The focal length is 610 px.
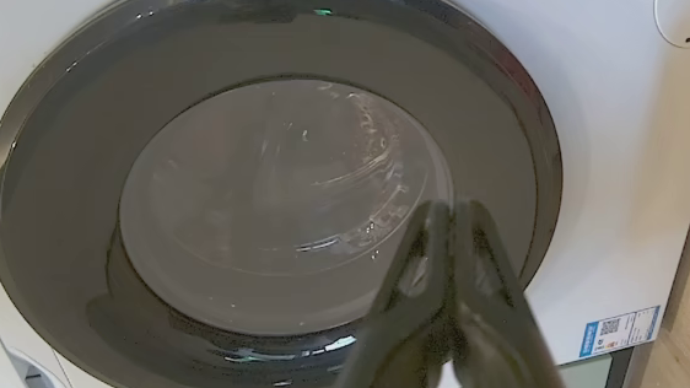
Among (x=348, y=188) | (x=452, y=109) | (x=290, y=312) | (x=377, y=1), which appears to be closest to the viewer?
(x=377, y=1)

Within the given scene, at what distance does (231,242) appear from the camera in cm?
60.6

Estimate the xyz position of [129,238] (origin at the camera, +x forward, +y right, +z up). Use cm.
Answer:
(56.8, -18.4, -3.6)

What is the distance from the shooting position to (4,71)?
1.534 ft

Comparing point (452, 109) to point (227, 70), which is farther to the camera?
point (452, 109)

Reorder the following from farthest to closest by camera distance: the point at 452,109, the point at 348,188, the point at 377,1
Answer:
the point at 348,188, the point at 452,109, the point at 377,1

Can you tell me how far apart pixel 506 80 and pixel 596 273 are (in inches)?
12.53

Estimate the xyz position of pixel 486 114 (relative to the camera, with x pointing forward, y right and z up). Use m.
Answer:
(0.497, 0.119, 0.066)

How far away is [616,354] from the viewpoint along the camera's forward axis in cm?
81.9

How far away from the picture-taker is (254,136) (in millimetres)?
537

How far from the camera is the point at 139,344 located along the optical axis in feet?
2.00

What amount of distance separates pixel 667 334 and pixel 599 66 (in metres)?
0.47

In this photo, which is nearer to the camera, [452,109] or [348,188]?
[452,109]

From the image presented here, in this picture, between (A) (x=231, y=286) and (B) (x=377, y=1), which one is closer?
(B) (x=377, y=1)

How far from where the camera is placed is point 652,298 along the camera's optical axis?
0.73 meters

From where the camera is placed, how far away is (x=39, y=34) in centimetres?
45.4

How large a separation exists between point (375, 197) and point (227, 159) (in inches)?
5.65

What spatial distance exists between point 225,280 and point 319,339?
121 millimetres

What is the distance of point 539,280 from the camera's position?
2.191 feet

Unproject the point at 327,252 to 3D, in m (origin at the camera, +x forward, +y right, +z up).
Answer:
(0.633, -0.016, -0.057)

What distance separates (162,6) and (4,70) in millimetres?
140

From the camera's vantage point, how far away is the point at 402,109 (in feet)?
1.69

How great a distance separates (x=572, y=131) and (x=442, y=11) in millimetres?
204
